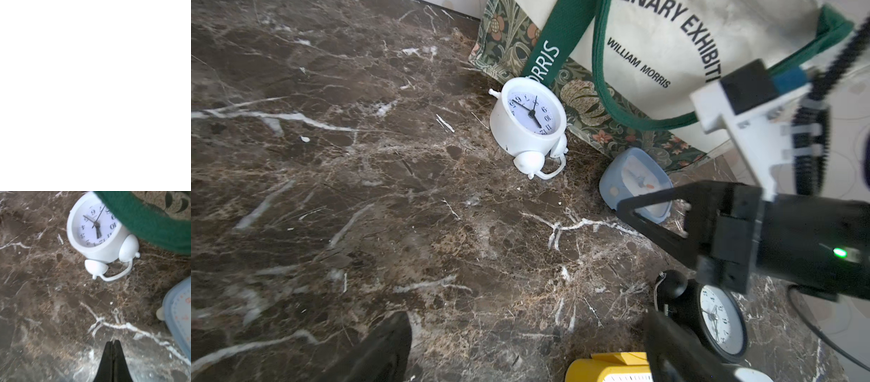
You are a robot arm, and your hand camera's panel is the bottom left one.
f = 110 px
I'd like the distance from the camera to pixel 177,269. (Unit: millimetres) 122 mm
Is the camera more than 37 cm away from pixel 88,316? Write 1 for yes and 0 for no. 0
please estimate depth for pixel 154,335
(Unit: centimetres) 12.6 cm
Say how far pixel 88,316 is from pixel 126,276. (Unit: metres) 0.083 m
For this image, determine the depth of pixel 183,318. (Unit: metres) 0.089 m
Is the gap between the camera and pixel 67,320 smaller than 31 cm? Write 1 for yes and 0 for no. 1
